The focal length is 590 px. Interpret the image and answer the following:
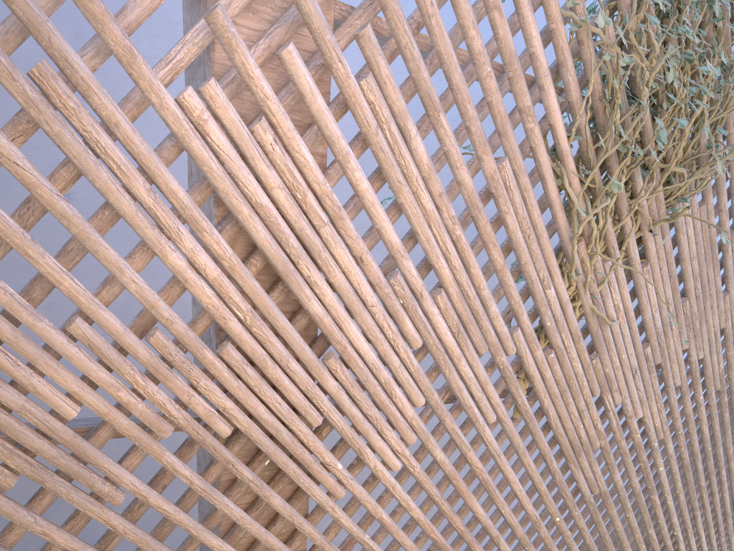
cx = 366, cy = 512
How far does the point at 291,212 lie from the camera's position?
1.12 m

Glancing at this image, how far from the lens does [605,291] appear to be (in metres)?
1.80

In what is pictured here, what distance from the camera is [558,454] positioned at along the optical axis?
2.11 m

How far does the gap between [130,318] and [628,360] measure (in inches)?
76.5

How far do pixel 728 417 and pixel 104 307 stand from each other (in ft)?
8.90

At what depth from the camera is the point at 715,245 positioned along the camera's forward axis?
6.82ft

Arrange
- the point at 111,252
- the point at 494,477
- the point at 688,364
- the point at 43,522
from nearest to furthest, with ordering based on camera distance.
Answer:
the point at 111,252 < the point at 43,522 < the point at 494,477 < the point at 688,364

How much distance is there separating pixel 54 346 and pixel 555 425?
57.8 inches

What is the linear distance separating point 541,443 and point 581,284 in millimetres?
480

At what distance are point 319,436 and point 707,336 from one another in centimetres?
175

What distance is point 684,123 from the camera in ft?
4.88

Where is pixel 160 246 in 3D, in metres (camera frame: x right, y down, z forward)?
(-0.35, -0.45, 1.00)

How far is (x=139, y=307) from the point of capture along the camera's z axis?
244 centimetres

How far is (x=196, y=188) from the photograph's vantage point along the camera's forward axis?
1062 millimetres

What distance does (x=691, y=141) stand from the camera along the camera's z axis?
1.74 metres

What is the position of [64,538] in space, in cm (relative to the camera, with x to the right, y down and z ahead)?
(-56, 5, 109)

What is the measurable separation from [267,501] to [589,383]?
3.95 ft

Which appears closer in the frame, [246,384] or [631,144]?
[246,384]

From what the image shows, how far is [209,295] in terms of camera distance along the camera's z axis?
1084 millimetres

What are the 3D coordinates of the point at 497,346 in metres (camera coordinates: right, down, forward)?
(0.35, -0.45, 1.60)

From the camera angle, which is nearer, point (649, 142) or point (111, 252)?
point (111, 252)

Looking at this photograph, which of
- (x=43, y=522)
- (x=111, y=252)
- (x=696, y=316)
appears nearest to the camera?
(x=111, y=252)

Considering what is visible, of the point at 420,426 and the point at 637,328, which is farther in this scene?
the point at 637,328
